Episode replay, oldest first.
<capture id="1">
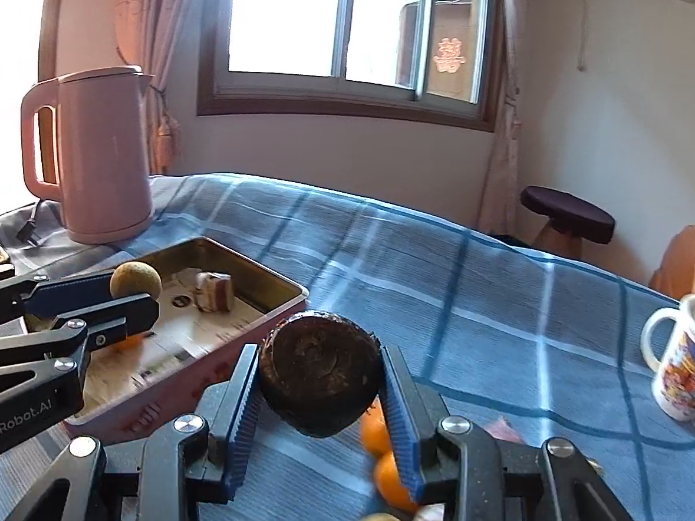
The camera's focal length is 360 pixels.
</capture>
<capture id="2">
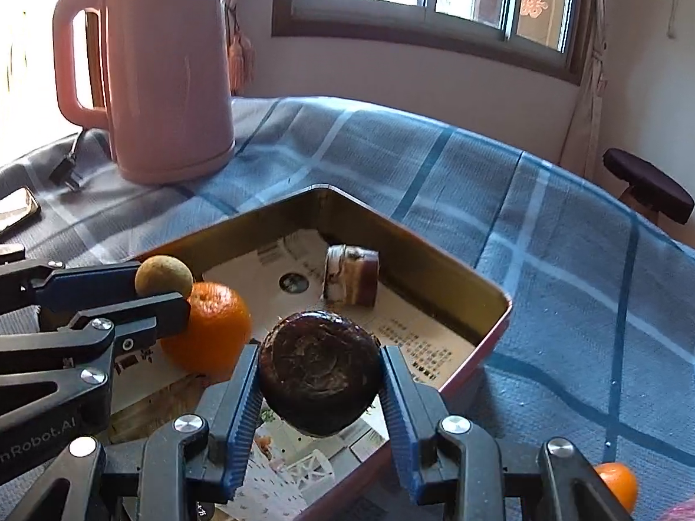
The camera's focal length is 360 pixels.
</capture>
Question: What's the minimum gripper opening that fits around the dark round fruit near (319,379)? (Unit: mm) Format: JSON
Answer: {"result_mm": 38}

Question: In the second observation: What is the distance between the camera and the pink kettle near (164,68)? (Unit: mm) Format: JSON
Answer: {"result_mm": 280}

